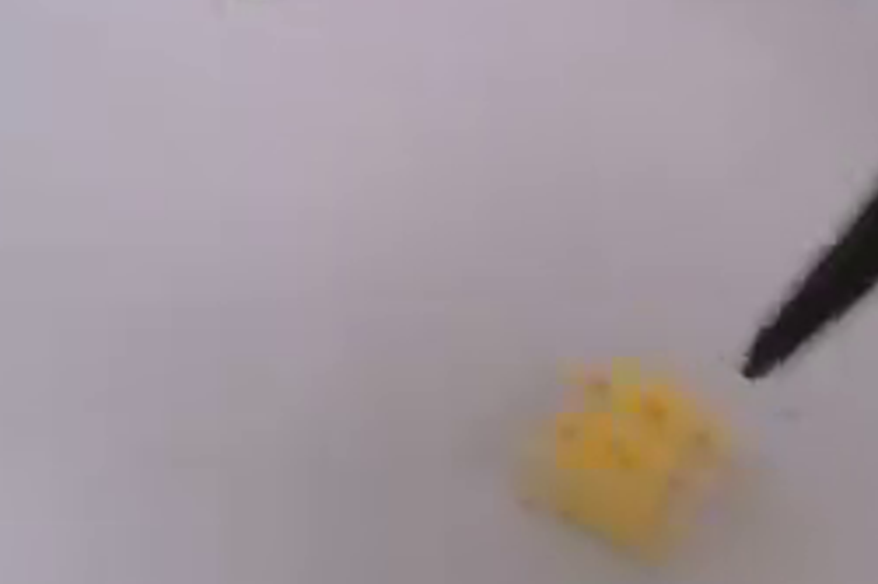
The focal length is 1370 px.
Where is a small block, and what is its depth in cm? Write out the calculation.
Pixel: (631, 452)
Endpoints: (577, 531), (676, 383)
Apparent span = sqrt((676 - 577)^2 + (531 - 383)^2) = 178 px
True span ≈ 4.4 cm
Distance = focal length * true span / apparent span = 1370 * 4.4 / 178 = 33.9 cm
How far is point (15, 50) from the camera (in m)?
0.383
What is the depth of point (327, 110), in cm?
39.8
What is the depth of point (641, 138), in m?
0.424
